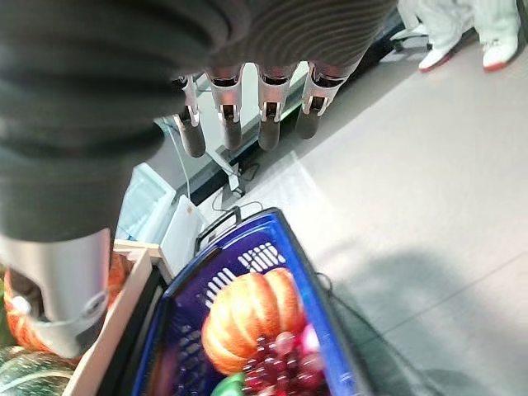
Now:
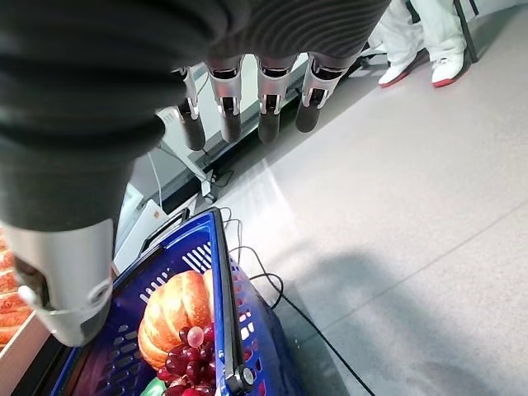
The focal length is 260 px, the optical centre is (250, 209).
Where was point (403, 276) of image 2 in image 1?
[472, 279]
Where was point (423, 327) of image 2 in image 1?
[501, 333]
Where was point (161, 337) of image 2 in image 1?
[233, 341]
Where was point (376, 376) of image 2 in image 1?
[451, 383]
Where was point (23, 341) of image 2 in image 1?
[101, 348]
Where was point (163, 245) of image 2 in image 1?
[220, 245]
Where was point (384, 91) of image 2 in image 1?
[425, 76]
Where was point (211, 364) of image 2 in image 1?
[305, 376]
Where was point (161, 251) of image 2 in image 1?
[218, 251]
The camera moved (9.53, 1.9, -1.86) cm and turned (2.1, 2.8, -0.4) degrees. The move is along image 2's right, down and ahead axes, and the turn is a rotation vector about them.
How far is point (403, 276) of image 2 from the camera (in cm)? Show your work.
In image 1: (472, 279)
Lens distortion: small
With the camera's turn undone = (472, 279) rotated by (-2.1, -2.8, 0.4) degrees = (453, 288)
Disparity in x = 453 - 403 = 50 px
Pixels from centre = 453 - 250 = 203 px
Depth = (focal length × move right - pixels from centre × move ahead) / disparity = (260 × 9.53 - 203 × (-1.86)) / 50 = (2477.8 - (-377.58)) / 50 = 2855.38 / 50 = 57.1 cm
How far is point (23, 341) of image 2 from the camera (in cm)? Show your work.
In image 1: (101, 348)
Lens distortion: small
With the camera's turn undone = (101, 348) rotated by (-2.1, -2.8, 0.4) degrees = (79, 364)
Disparity in x = 79 - 23 = 56 px
Pixels from centre = 79 - 250 = -171 px
Depth = (focal length × move right - pixels from centre × move ahead) / disparity = (260 × 9.53 - (-171) × (-1.86)) / 56 = (2477.8 - 318.06) / 56 = 2159.74 / 56 = 38.6 cm
